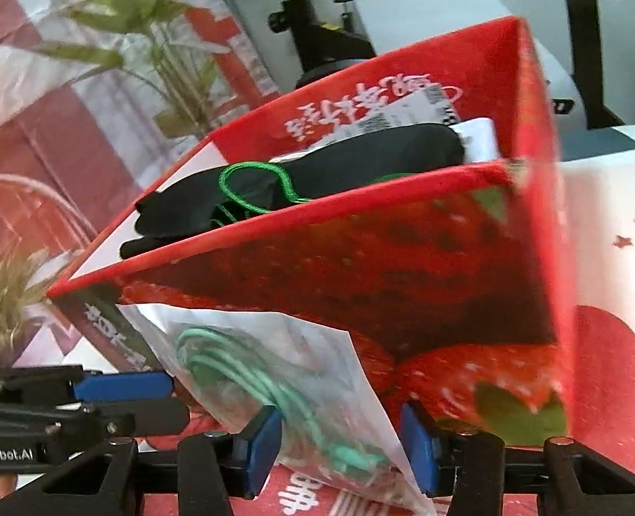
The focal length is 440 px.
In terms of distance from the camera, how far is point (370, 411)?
12.4cm

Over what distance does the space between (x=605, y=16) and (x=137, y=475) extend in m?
1.163

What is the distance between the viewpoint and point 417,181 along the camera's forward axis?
3.91 inches

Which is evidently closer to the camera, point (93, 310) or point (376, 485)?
point (376, 485)

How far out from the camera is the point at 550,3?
2.576ft

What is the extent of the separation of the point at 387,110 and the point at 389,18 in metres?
0.605

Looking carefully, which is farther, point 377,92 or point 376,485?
point 377,92

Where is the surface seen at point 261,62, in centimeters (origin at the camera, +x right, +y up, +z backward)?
(-12.4, 42.2, -87.0)

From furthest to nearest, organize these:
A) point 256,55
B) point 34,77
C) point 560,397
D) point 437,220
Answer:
point 256,55 > point 34,77 > point 560,397 > point 437,220

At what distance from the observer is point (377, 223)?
111 mm

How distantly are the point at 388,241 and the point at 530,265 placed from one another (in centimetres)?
3.7

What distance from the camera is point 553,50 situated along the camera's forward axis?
2.763 ft

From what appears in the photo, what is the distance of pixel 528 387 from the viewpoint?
12.9 centimetres

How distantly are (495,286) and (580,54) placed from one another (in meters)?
0.789

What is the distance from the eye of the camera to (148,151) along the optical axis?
676 mm

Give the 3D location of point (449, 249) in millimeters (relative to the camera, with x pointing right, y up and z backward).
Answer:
(33, 3, -106)

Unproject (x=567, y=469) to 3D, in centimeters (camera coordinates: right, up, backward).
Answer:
(4.9, -4.0, -6.7)

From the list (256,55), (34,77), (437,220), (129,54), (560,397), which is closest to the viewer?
(437,220)

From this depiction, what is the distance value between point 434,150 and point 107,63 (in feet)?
2.081

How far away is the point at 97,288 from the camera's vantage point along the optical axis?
214mm

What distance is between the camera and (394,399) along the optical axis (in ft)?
0.544

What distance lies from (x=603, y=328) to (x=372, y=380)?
122 millimetres
